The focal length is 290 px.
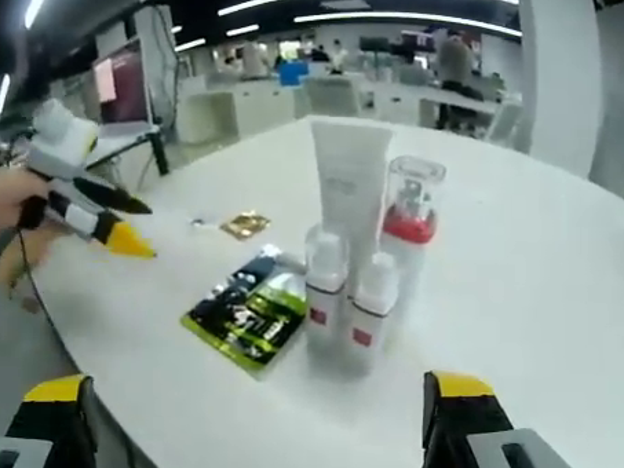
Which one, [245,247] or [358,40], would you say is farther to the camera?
[358,40]

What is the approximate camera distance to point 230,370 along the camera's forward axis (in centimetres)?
23.8

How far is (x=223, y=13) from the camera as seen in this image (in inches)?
153.50

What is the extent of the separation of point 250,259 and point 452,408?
330 millimetres

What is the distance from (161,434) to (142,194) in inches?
22.29

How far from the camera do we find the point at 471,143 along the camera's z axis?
858 millimetres

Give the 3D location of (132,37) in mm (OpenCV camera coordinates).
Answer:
(-397, -489, 487)

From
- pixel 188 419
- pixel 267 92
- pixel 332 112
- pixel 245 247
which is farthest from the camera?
pixel 267 92

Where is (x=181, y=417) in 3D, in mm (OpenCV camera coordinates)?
(-105, 157, 193)

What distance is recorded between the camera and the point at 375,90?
2201 millimetres

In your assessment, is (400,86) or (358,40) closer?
(400,86)

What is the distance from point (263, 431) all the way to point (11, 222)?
1.084ft

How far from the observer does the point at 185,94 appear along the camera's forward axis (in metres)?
2.989

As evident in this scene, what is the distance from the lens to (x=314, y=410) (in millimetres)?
208

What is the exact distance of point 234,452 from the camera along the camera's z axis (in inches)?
6.81

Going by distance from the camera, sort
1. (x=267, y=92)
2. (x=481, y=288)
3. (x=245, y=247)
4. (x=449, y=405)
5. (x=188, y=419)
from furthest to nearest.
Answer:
(x=267, y=92), (x=245, y=247), (x=481, y=288), (x=188, y=419), (x=449, y=405)

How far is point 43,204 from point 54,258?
0.272m

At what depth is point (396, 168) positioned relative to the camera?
0.195 m

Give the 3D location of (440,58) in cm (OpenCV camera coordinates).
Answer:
(189.0, -241.1, 325.6)

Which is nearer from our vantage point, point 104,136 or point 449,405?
point 449,405

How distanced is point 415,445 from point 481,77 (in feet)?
12.214

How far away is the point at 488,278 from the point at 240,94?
295.8 cm

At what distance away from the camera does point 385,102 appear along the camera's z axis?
86.88 inches
